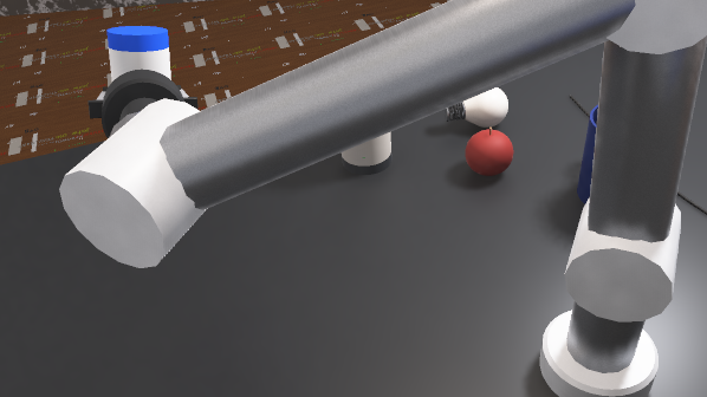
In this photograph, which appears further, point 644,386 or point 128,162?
point 644,386

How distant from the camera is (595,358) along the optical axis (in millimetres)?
587

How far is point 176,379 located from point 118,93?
0.293m

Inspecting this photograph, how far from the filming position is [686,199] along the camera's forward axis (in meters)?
0.813

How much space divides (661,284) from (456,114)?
49.5cm

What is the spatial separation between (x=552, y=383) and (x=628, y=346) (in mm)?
79

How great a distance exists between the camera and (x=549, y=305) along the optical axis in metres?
0.706

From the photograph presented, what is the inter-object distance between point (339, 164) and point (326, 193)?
6.3 cm

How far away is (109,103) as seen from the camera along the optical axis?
554mm

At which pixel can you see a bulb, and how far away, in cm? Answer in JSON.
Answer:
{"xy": [480, 109], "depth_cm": 93.5}

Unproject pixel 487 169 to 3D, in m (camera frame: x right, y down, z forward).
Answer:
(0.170, -0.037, 0.856)

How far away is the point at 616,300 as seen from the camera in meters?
0.521

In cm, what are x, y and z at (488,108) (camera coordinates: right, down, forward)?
(18.6, -12.4, 93.2)

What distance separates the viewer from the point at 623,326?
0.555 metres

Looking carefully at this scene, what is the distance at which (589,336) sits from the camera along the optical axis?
0.577 m

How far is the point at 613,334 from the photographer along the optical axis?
0.562 meters
